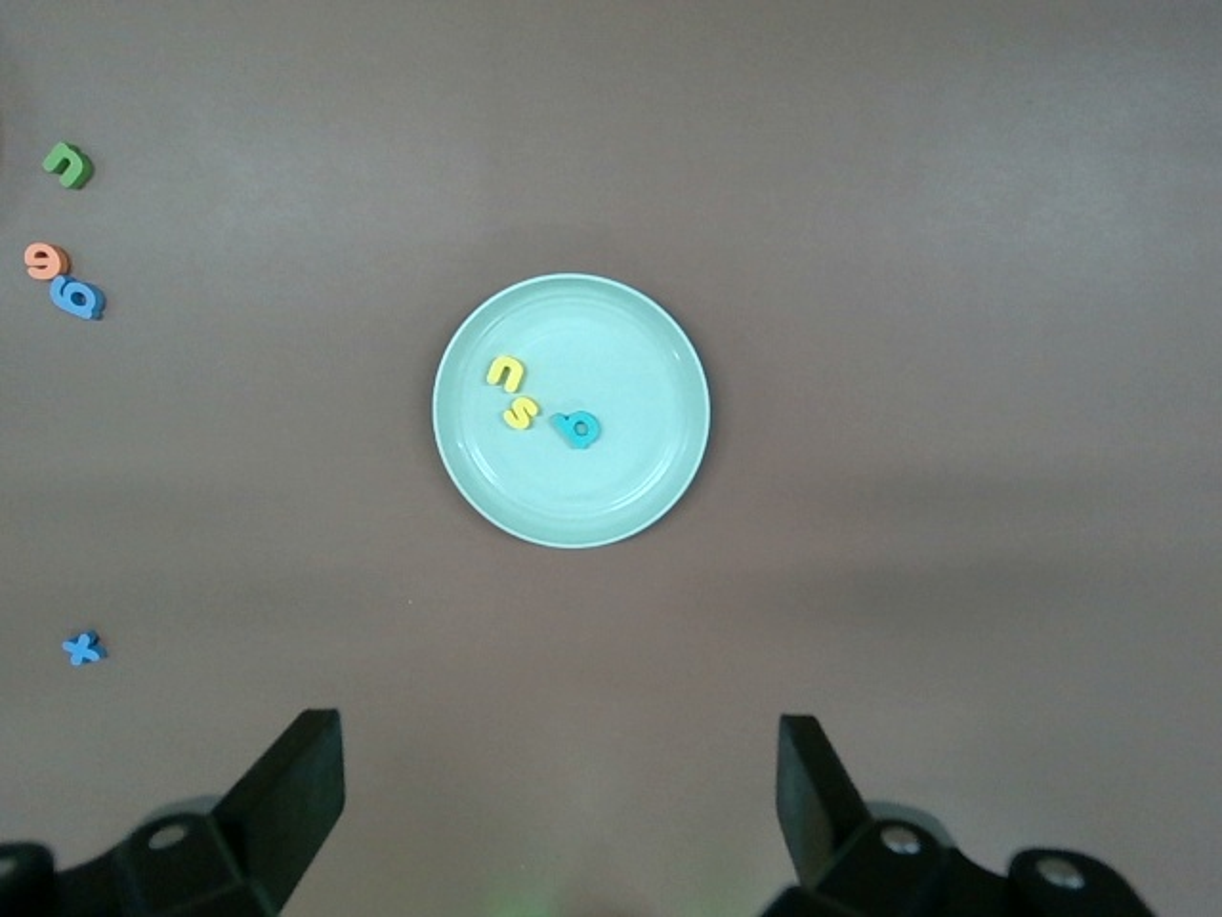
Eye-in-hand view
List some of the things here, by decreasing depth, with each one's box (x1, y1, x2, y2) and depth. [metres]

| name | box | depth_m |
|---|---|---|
| teal letter | [552, 411, 601, 449] | 0.545 |
| light blue plate | [433, 273, 710, 548] | 0.538 |
| orange letter | [25, 243, 71, 281] | 0.527 |

